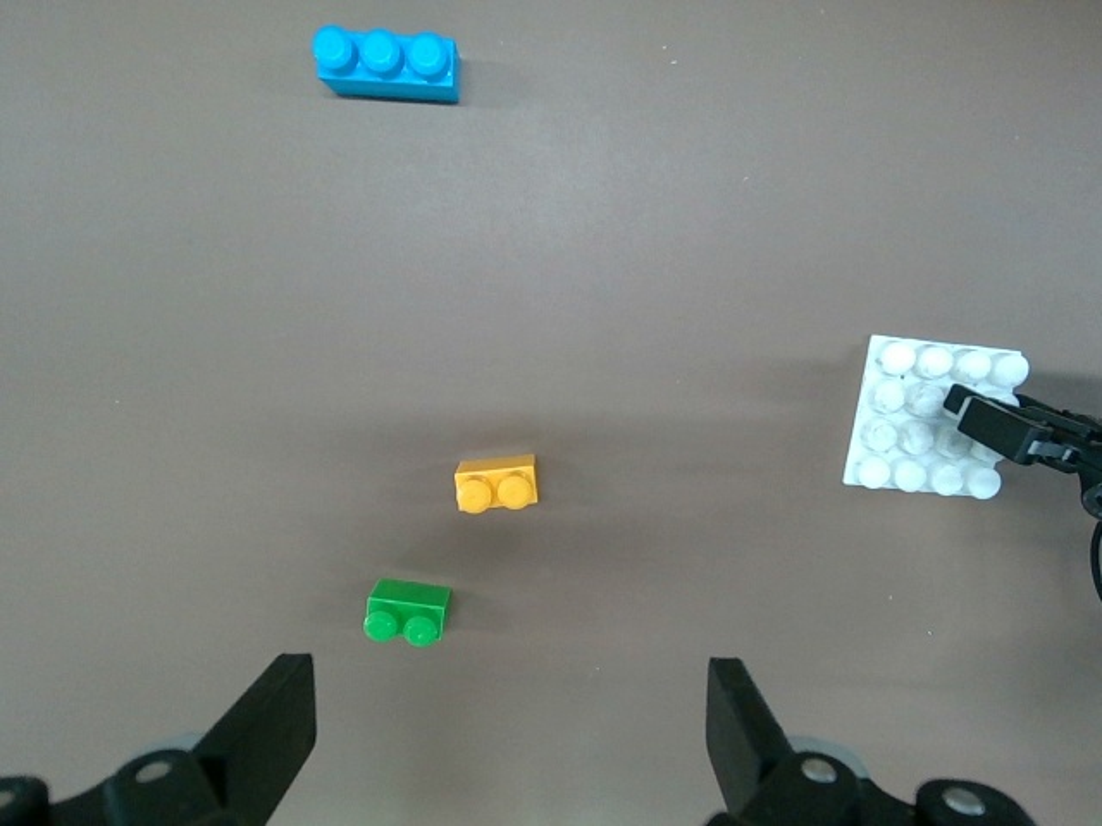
Hit the blue three-stud brick at column 362, row 64 sideways toward the nearest side edge of the frame. Which way is that, left or right? Answer: left
If the photo is trimmed a little at a time from the bottom, which of the green brick at column 410, row 610 or the blue three-stud brick at column 362, row 64 gets cut off first? Answer: the green brick
